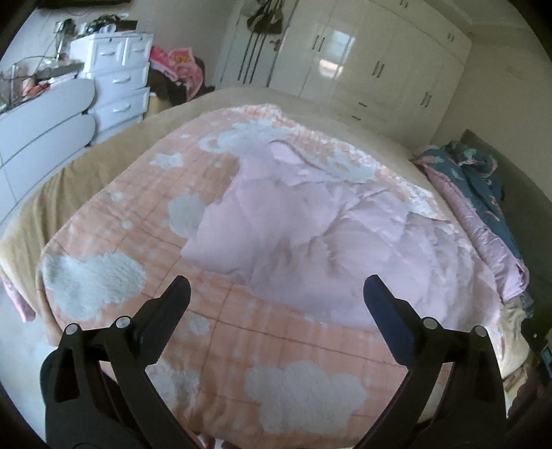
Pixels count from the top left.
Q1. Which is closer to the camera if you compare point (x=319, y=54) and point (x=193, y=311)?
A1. point (x=193, y=311)

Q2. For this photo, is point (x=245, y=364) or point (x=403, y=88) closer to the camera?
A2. point (x=245, y=364)

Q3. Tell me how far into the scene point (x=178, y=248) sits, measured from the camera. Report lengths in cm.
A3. 24.9 cm

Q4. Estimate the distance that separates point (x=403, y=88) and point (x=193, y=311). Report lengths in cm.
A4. 306.2 cm

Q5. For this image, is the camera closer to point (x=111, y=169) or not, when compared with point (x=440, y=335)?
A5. no

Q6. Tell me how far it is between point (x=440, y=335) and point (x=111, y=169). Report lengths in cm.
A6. 48.6 cm

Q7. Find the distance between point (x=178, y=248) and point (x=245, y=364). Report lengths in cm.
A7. 16.1 cm

